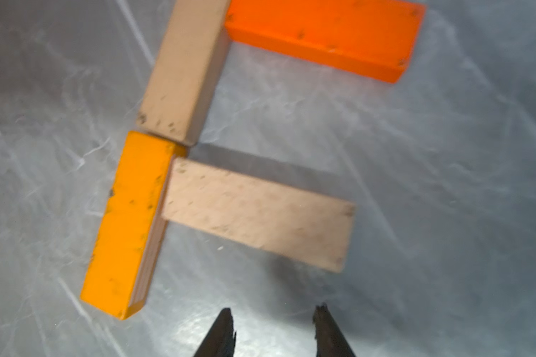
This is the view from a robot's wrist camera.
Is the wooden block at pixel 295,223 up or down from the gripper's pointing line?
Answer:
up
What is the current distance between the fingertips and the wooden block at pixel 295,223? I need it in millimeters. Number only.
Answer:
38
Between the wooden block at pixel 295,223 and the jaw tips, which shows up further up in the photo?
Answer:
the wooden block at pixel 295,223
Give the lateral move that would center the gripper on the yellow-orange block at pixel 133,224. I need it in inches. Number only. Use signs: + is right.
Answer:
-2.8
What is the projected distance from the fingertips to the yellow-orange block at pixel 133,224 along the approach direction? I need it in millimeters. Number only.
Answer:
36
